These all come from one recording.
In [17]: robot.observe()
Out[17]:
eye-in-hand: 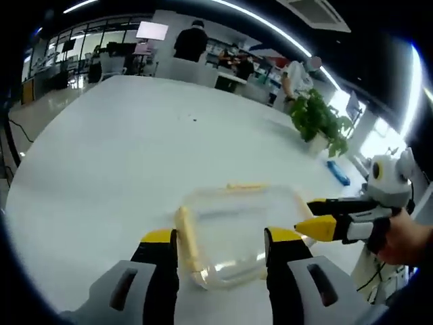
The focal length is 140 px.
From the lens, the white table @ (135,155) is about 237 mm away.
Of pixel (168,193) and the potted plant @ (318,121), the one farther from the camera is the potted plant @ (318,121).
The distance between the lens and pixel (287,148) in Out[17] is 533 mm.
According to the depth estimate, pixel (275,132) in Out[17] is 626 mm from the camera.
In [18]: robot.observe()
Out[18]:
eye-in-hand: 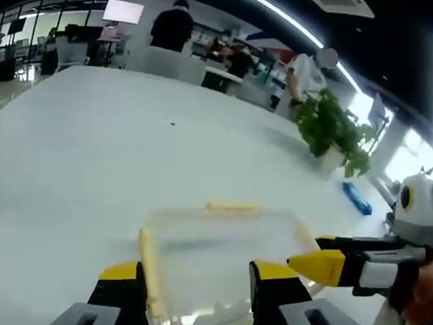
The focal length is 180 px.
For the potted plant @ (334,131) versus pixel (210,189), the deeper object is the potted plant @ (334,131).
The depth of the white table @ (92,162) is 227 mm.
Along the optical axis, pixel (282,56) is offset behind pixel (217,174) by 4113 mm.
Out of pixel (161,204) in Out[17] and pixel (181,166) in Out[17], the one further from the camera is pixel (181,166) in Out[17].
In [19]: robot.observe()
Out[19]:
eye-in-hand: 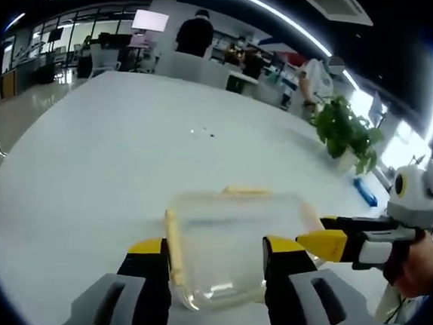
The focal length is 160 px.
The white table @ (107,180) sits 192 mm from the camera.
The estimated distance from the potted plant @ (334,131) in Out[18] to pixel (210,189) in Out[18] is 509 mm.
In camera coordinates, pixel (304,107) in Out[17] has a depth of 561 mm.
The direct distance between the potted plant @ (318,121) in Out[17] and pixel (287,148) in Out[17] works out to 202 mm.
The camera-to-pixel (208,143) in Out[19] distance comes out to 360 mm.
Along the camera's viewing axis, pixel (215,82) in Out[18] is 2837 mm out.
